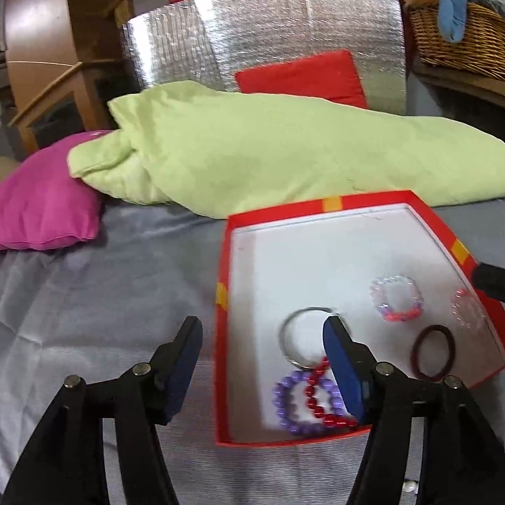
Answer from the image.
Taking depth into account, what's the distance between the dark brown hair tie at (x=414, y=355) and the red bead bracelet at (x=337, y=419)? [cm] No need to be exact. 8
